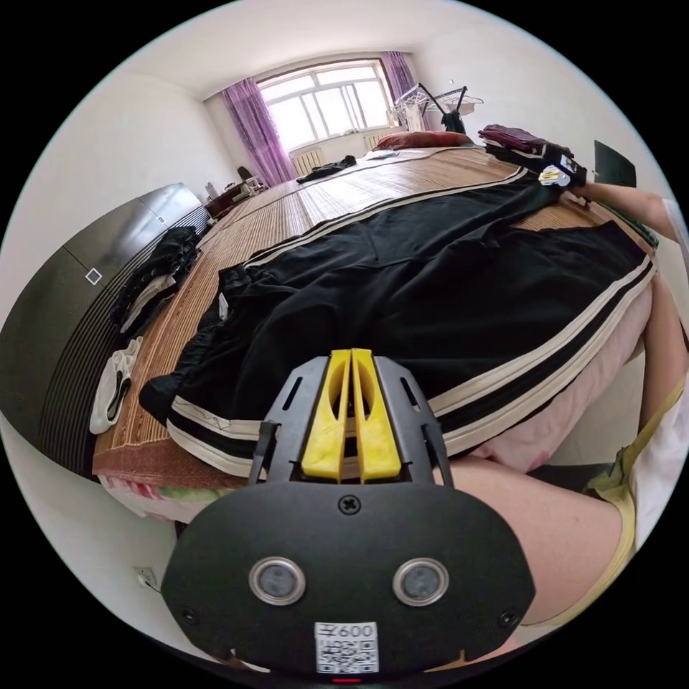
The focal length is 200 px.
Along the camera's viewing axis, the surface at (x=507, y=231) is 28.4 cm out.
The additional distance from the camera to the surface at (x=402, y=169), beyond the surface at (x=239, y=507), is 74.4 cm.
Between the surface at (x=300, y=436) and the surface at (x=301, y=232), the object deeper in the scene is the surface at (x=301, y=232).
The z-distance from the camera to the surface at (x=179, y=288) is 64.1 cm.
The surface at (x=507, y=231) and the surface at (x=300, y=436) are 47.3 cm apart.
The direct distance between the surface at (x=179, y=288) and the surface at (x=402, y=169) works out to 120.2 cm.
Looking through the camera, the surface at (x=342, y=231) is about 44.0 cm away.
